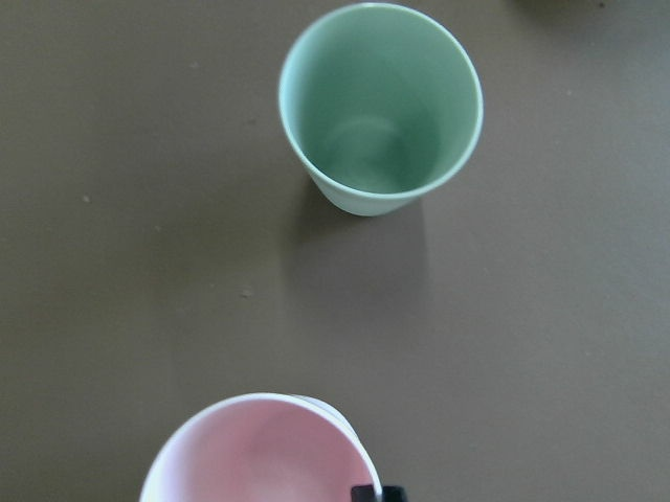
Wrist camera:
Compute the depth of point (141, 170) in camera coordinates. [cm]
27.4cm.
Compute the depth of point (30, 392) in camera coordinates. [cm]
25.8cm.
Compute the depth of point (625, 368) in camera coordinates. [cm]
25.4cm.
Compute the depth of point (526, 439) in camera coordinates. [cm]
25.0cm.
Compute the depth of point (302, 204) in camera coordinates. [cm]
27.0cm.
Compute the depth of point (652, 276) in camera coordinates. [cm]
26.1cm.
